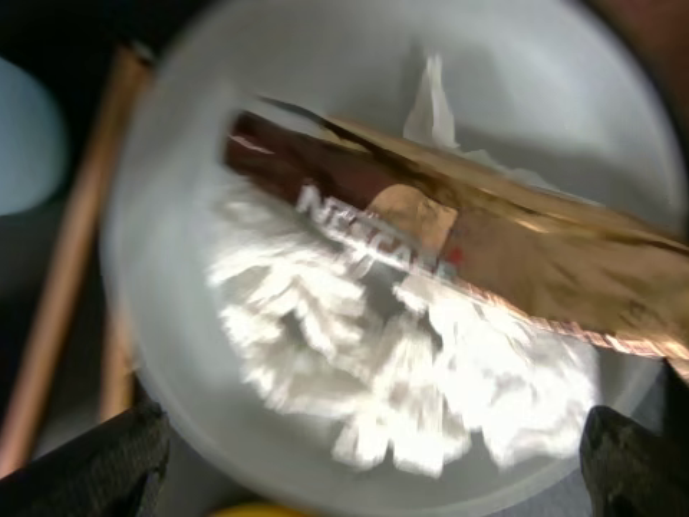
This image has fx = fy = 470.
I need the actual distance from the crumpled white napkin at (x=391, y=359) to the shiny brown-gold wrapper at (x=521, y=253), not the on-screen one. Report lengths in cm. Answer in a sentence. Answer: The segment joining the crumpled white napkin at (x=391, y=359) and the shiny brown-gold wrapper at (x=521, y=253) has a length of 6.3 cm.
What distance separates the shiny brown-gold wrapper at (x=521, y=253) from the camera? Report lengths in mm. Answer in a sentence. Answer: In camera coordinates, the shiny brown-gold wrapper at (x=521, y=253) has a depth of 136 mm.
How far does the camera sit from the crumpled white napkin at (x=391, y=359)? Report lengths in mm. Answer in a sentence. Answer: Along the camera's viewing axis, the crumpled white napkin at (x=391, y=359) is 170 mm out.
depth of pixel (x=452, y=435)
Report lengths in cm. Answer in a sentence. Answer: The camera sees pixel (x=452, y=435) at a depth of 16.9 cm.
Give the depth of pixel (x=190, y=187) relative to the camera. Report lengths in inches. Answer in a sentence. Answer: The range from the camera to pixel (x=190, y=187) is 7.2 in.
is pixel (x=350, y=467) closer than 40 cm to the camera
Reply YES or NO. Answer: YES.
